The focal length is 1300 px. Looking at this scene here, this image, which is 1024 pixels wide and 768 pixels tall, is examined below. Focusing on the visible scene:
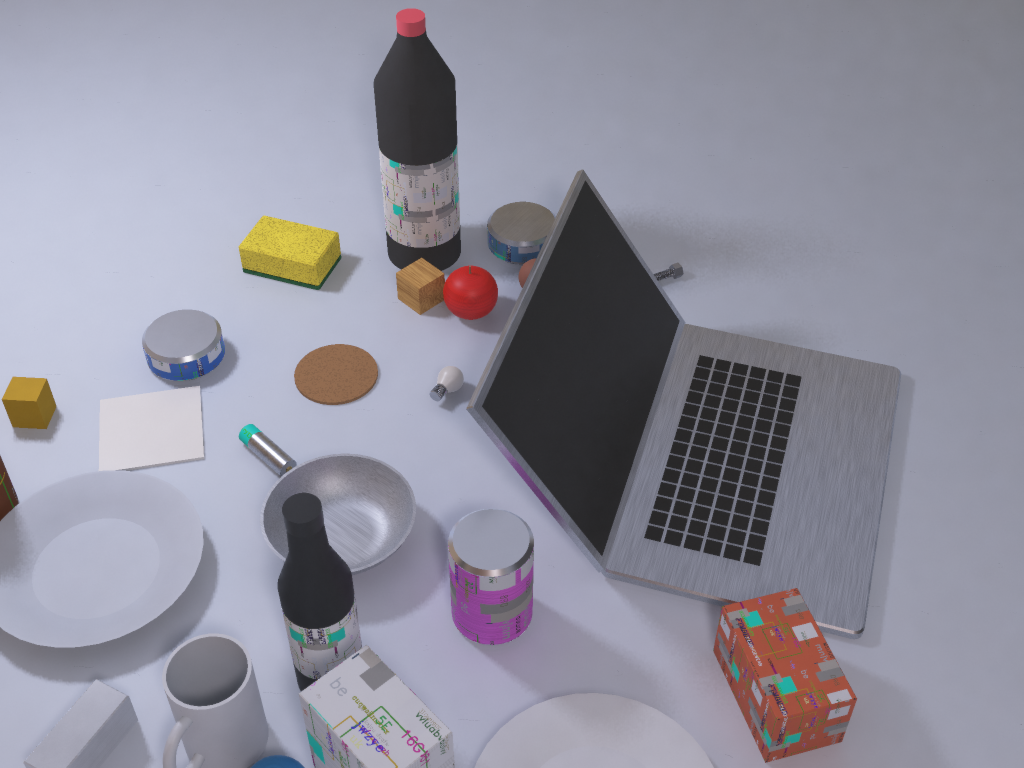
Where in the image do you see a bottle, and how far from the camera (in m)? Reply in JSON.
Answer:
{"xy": [418, 148], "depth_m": 1.408}

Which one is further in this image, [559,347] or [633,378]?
[633,378]

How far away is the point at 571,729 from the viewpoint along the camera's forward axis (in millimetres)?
1100

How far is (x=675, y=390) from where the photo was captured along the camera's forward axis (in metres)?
1.381

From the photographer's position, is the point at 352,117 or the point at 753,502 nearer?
the point at 753,502

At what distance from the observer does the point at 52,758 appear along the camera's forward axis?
3.431 feet

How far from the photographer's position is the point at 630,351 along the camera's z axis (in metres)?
1.345

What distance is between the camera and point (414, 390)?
1.397m

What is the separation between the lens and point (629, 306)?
4.477 feet

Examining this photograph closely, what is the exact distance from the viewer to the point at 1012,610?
47.16 inches

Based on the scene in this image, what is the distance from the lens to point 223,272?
153.5 centimetres

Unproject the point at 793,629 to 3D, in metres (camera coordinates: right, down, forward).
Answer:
(0.238, 0.207, 1.100)

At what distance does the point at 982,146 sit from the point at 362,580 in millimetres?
1036

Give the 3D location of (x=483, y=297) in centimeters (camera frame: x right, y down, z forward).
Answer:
(-3.2, -9.6, 144.1)

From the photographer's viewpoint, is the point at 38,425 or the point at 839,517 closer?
the point at 839,517

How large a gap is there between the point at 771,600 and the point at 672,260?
21.49 inches

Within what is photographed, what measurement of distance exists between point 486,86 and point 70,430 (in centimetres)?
78.1

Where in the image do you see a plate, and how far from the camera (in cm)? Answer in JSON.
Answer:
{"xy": [95, 557], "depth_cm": 123.4}

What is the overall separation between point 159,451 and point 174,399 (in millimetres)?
74
